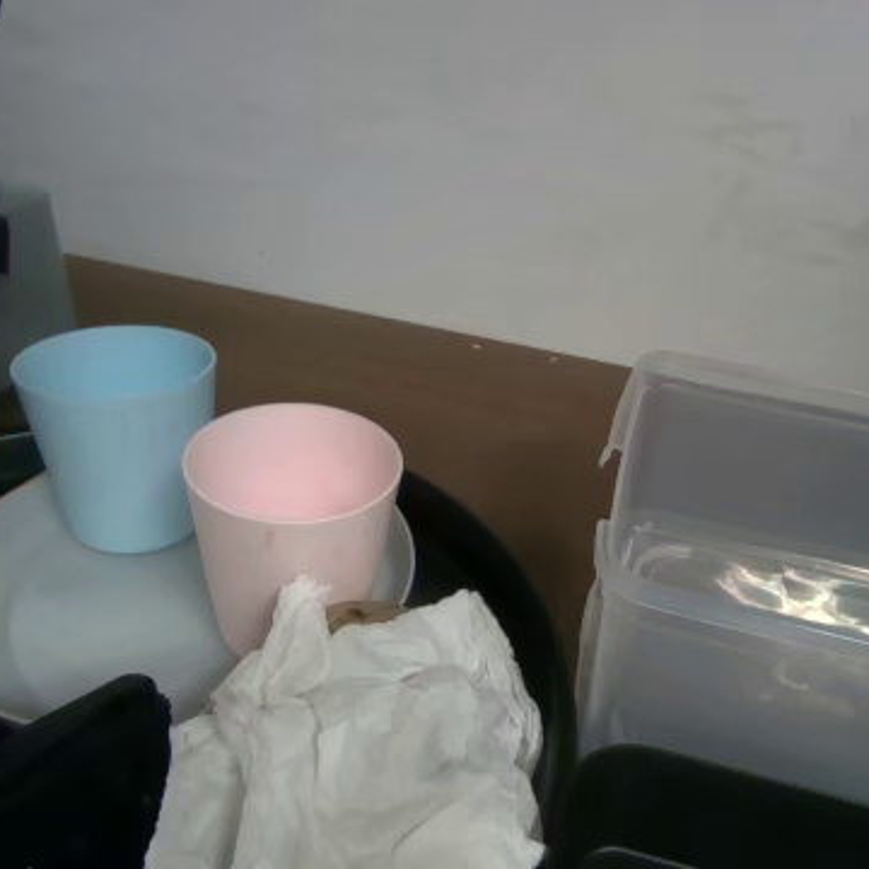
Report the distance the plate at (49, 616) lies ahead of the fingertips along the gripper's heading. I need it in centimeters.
about 18.2 cm

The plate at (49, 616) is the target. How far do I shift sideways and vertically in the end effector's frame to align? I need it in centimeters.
19.9 cm left / 12.8 cm down

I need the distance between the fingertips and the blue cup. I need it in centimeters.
about 26.7 cm

